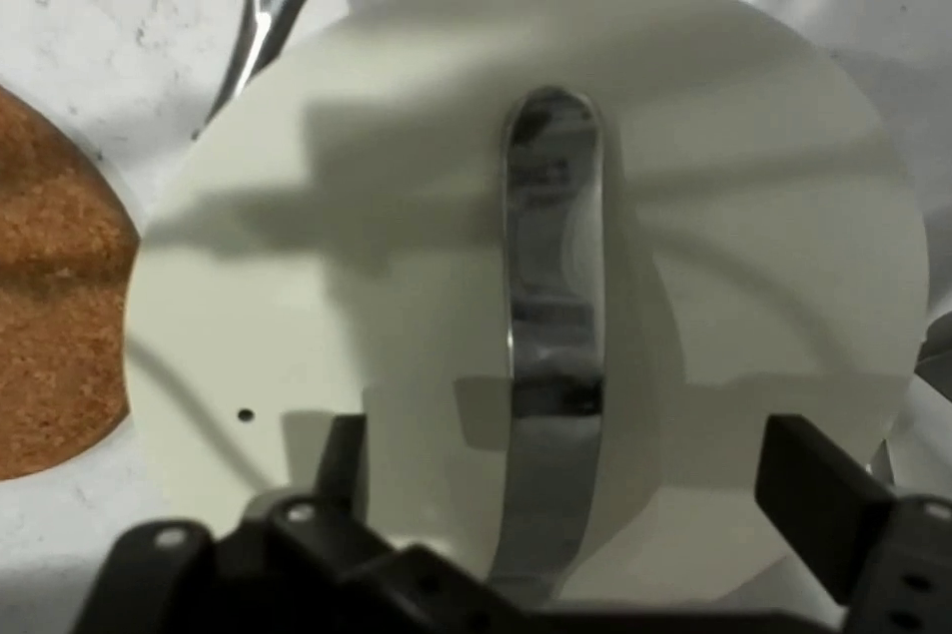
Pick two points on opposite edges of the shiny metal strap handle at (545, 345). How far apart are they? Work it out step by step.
Real size ≈ 1.8 cm
Opposite edges: (512, 344), (600, 348)
Size in the image = √((600 - 512)² + (348 - 344)²) = 88 px
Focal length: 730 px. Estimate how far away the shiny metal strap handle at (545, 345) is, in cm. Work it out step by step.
Distance from the camera = focal length × real size / size in the image = 730 × 1.8 / 88 = 14.9 cm
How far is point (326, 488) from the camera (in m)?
0.126
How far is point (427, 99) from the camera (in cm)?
15.3
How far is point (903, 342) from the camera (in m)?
0.188
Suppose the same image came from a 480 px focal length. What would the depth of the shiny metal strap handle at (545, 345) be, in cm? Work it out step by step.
Distance from the camera = focal length × real size / size in the image = 480 × 1.8 / 88 = 9.8 cm
